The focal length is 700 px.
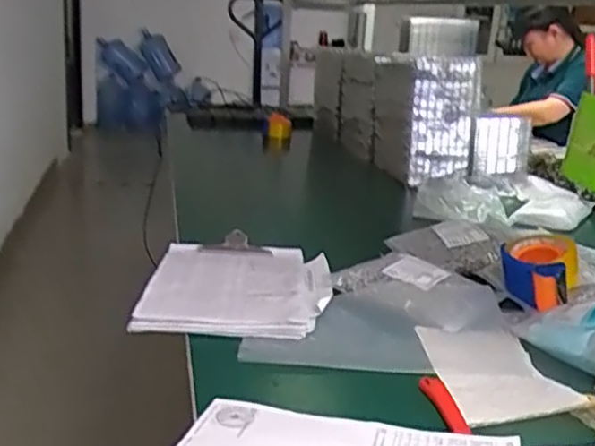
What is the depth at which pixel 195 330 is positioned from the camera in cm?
85.9

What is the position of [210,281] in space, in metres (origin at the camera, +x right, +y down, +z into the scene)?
(-0.123, 0.083, 0.985)

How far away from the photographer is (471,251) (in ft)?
3.711

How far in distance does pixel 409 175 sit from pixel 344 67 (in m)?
0.563

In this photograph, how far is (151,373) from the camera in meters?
1.586

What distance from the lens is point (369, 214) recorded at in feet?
6.357

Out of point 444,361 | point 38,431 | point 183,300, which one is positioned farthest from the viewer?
point 38,431

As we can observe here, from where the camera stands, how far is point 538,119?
2036 millimetres

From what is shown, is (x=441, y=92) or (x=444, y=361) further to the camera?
(x=441, y=92)

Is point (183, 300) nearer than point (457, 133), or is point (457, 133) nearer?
point (183, 300)

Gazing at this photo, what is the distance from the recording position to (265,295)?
3.100 ft

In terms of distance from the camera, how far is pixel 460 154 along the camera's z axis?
1.806 meters

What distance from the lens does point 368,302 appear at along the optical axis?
0.942m

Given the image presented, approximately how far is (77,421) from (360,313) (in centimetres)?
103.5

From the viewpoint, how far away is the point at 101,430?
1.658 m

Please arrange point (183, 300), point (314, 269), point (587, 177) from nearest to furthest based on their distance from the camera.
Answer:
point (587, 177)
point (183, 300)
point (314, 269)

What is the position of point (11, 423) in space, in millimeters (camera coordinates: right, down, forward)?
(-717, 501, 1761)

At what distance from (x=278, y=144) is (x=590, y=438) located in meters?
1.885

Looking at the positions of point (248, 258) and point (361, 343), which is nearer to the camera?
point (361, 343)

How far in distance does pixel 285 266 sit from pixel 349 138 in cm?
133.5

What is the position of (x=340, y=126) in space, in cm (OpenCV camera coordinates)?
(14.7, -32.6, 236.0)

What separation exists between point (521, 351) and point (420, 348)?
12.2 centimetres

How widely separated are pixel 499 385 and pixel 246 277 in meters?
0.399
